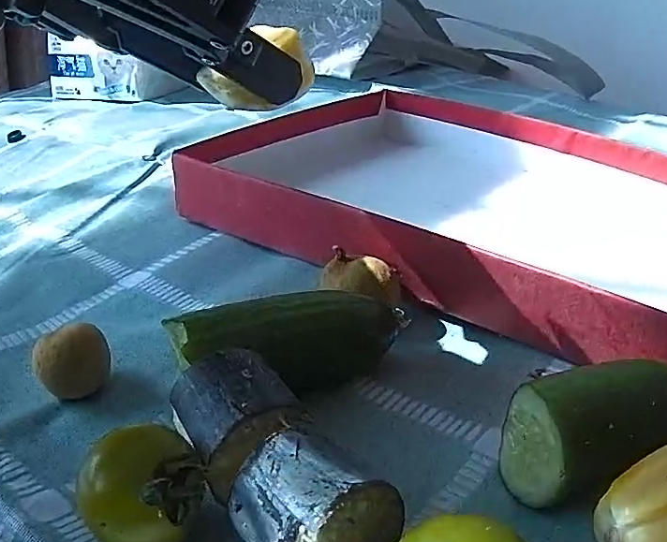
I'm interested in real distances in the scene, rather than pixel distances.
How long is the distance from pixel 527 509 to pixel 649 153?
0.882ft

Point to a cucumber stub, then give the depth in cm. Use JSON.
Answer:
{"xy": [583, 426], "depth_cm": 17.2}

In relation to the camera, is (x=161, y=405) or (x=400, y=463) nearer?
(x=400, y=463)

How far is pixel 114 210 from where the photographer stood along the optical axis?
1.226ft

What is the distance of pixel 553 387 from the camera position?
0.181 metres

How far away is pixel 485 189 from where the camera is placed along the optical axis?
1.251 ft

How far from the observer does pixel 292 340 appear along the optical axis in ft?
0.711

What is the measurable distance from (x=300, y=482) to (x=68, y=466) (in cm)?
9.0

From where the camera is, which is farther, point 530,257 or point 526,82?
point 526,82

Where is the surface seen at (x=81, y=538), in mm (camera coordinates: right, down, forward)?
(-71, 69, 173)

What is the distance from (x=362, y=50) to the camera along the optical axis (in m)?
0.584

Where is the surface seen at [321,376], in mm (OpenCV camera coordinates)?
(-4, 34, 224)

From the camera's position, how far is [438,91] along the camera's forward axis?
60.1 cm

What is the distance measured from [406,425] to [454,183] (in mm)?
203

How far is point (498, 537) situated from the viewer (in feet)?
0.443

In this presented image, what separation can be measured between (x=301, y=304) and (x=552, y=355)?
3.67 inches

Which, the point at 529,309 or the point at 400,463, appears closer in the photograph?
the point at 400,463

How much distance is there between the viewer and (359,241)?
11.07 inches
